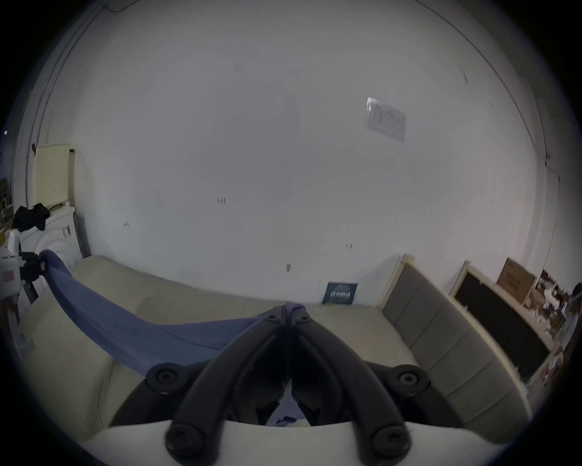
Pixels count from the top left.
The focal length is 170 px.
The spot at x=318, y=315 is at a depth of 753 mm.
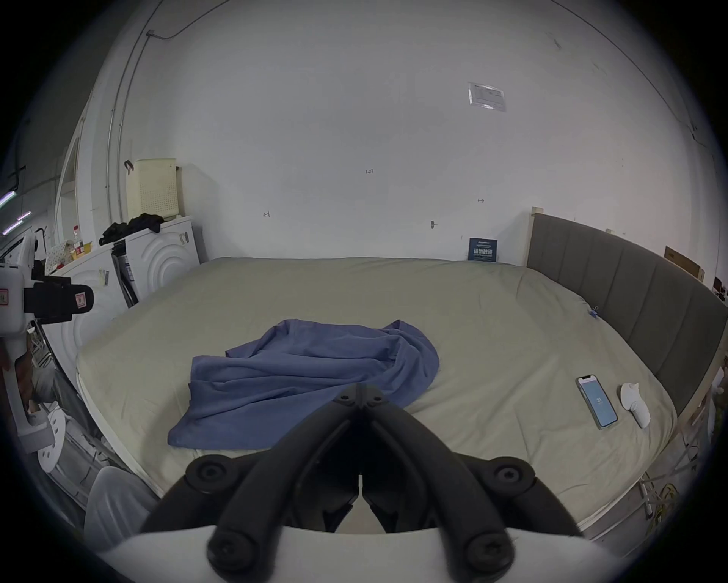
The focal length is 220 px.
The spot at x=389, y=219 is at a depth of 1103 mm.
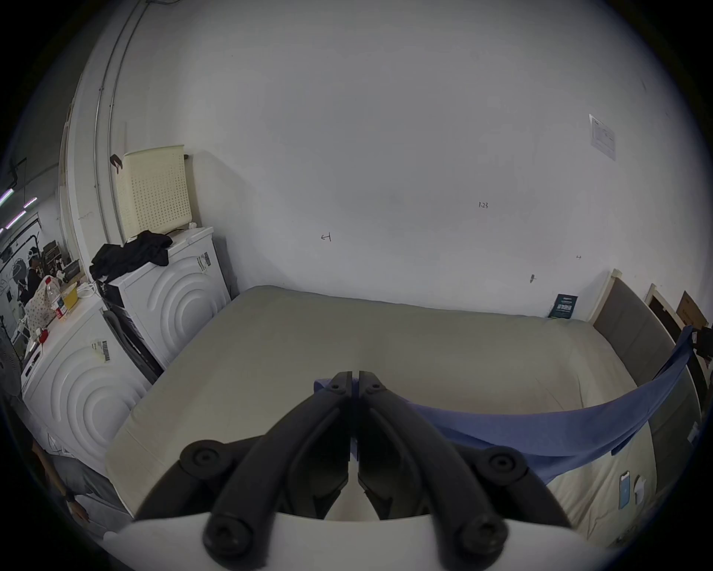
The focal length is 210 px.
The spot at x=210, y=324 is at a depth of 742 mm.
